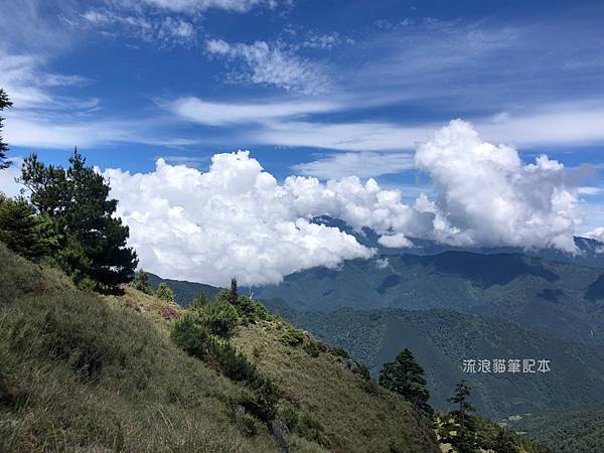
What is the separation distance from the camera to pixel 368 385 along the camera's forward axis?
4431 centimetres

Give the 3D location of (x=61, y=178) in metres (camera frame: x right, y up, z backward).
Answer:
(-18.48, 3.68, -33.31)

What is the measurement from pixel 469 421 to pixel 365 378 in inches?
870

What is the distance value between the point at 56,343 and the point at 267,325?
1575 inches

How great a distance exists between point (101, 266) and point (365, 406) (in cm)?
2527

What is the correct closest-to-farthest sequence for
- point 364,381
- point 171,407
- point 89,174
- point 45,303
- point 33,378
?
point 33,378, point 171,407, point 45,303, point 89,174, point 364,381

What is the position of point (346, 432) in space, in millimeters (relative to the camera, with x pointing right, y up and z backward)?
(3138, -14422, -30312)

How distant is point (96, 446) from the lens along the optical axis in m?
5.43

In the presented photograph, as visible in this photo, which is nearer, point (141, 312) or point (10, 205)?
point (10, 205)

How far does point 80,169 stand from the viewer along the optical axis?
3431cm

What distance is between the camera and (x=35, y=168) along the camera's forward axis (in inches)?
1308

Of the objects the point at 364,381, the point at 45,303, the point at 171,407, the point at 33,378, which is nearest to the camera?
the point at 33,378

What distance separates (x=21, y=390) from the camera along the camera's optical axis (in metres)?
6.16

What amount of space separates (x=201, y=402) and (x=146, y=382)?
6.66 ft

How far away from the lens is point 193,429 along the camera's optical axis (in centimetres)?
648

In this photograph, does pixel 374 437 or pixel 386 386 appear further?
pixel 386 386

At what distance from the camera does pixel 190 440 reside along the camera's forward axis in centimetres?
596

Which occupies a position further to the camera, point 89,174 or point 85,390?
point 89,174

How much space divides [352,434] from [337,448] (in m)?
5.14

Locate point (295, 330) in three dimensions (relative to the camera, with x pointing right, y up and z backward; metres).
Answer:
(-0.72, -11.53, -47.88)

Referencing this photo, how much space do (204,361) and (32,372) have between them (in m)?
16.2

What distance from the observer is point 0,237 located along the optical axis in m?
23.0

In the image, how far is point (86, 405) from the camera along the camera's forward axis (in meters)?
6.67
